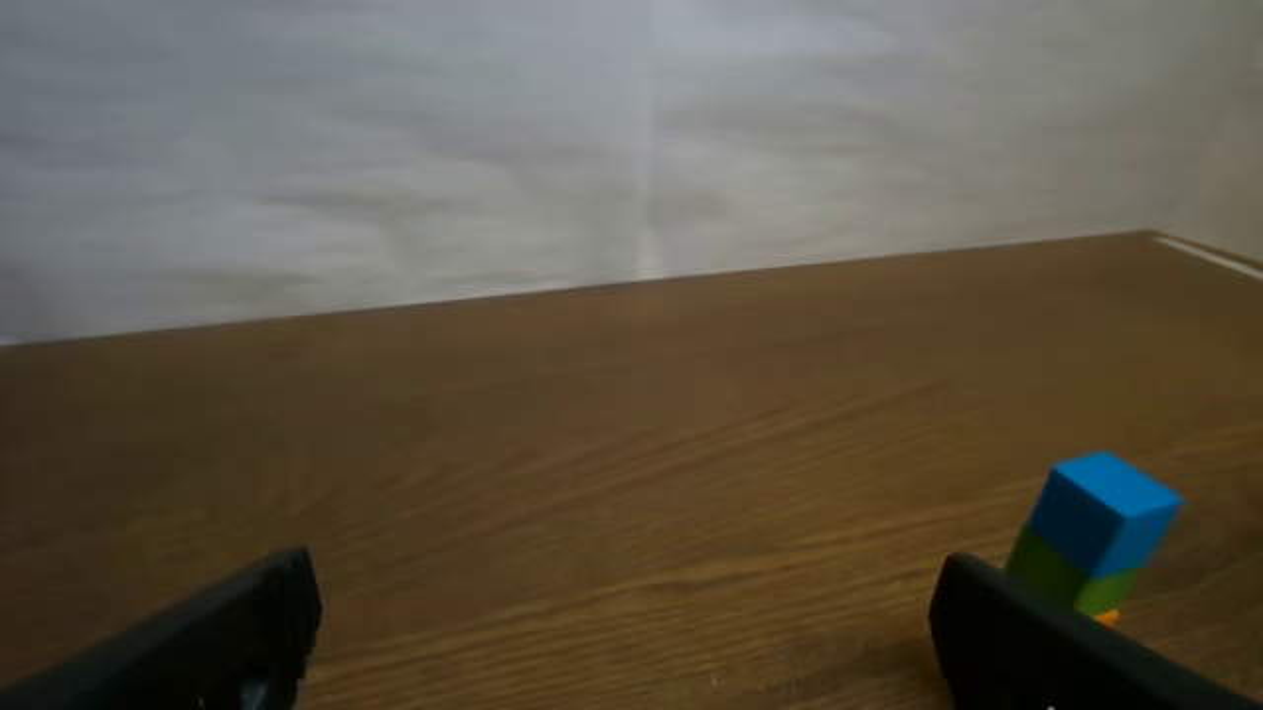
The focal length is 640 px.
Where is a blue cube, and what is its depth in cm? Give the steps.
Location: (1106, 509)
Opposite edges: (1072, 564), (1130, 465)
Span in the image = sqrt((1130 - 1072)**2 + (564 - 465)**2) = 115 px
True span ~ 3.9 cm
Distance = focal length * true span / span in the image = 640 * 3.9 / 115 = 21.7 cm
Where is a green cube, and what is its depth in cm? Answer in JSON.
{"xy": [1062, 572], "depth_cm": 22.0}
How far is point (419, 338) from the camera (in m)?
0.561
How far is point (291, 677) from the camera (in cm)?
9.3
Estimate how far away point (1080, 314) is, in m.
0.651
